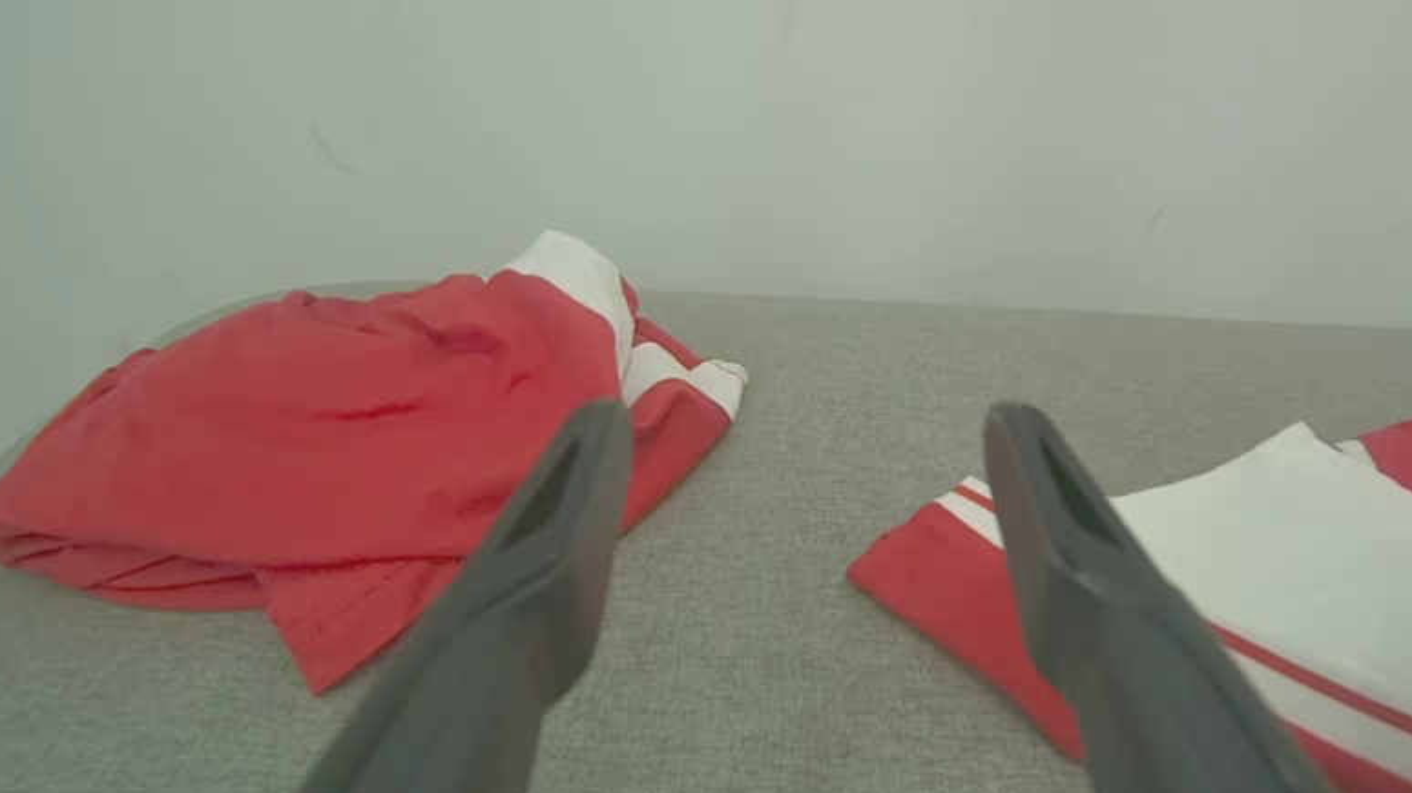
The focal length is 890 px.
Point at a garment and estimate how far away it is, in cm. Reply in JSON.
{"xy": [283, 467], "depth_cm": 27.3}
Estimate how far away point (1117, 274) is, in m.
0.657
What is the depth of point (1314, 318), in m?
0.671
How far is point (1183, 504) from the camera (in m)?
0.276
